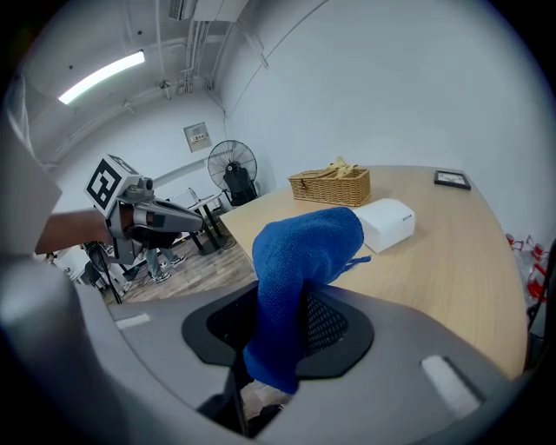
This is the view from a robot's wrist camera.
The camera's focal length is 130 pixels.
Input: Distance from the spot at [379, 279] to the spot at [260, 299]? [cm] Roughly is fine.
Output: The distance is about 18cm.
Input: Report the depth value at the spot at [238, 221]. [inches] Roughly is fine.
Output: Estimated at 22in.
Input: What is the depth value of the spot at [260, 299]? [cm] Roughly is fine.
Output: Its depth is about 8cm.
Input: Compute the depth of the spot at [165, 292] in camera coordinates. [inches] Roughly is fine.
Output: 49in.
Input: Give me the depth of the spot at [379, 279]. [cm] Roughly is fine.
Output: I'd say 15cm.
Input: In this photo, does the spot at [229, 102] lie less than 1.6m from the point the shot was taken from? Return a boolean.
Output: false
